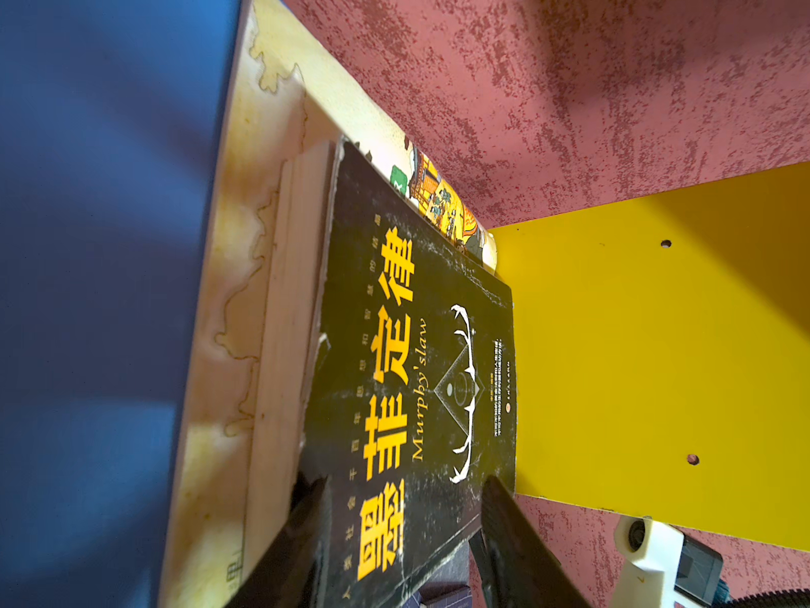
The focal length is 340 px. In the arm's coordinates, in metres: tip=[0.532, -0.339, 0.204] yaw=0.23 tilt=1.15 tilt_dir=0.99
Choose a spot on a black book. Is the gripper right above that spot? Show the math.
Black book: pixel (408, 376)
Going straight down, the gripper lands at: (351, 489)
Offset right in the image ≈ 0.031 m
Offset up in the image ≈ 0.032 m
Image right, in the arm's axes = (cos(yaw), sin(yaw)) = (cos(0.23), sin(0.23)) = (0.974, 0.228)
Image up, in the arm's axes = (-sin(yaw), cos(yaw)) = (-0.228, 0.974)
Move = offset right * image right + offset up * image up = 0.031 * (0.974, 0.228) + 0.032 * (-0.228, 0.974) = (0.023, 0.038) m
New position = tip + move = (0.532, -0.339) + (0.023, 0.038) = (0.555, -0.301) m
Length of the move = sqrt(0.023^2 + 0.038^2) = 0.044 m
Lined up (within 0.02 m)? 0.044 >= 0.02, so no
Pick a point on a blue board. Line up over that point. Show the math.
Blue board: pixel (74, 96)
Going straight down, the gripper lands at: (351, 489)
Offset right in the image ≈ -0.071 m
Offset up in the image ≈ 0.087 m
Image right, in the arm's axes = (cos(yaw), sin(yaw)) = (cos(0.23), sin(0.23)) = (0.974, 0.228)
Image up, in the arm's axes = (-sin(yaw), cos(yaw)) = (-0.228, 0.974)
Move = offset right * image right + offset up * image up = -0.071 * (0.974, 0.228) + 0.087 * (-0.228, 0.974) = (-0.089, 0.069) m
New position = tip + move = (0.532, -0.339) + (-0.089, 0.069) = (0.443, -0.270) m
Length of the move = sqrt((-0.089)^2 + 0.069^2) = 0.113 m
Lined up before the move (within 0.02 m)? 0.113 >= 0.02, so no
